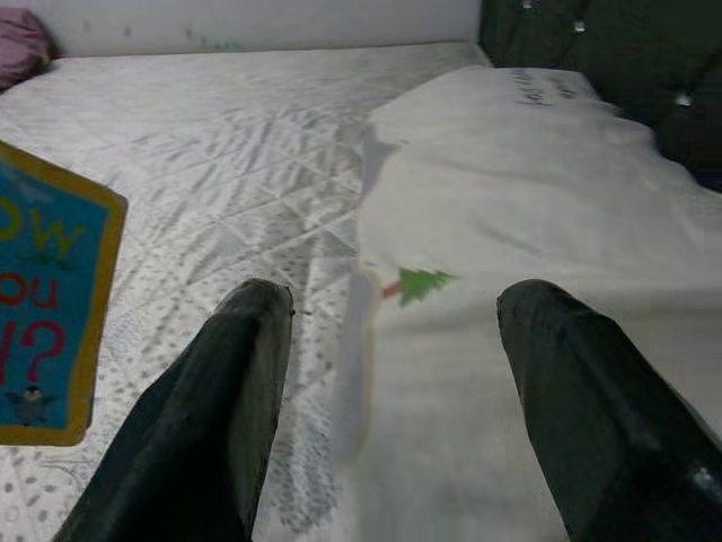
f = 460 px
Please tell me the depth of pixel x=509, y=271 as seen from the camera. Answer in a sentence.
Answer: I'd say 28.3 cm.
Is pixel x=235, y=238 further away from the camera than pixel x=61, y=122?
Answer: no
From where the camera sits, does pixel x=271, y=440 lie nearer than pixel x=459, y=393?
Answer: yes
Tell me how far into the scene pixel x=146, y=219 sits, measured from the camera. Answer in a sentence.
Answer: That's 64.0 cm.
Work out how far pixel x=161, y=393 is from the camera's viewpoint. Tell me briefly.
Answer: Roughly 6.3 cm from the viewpoint.
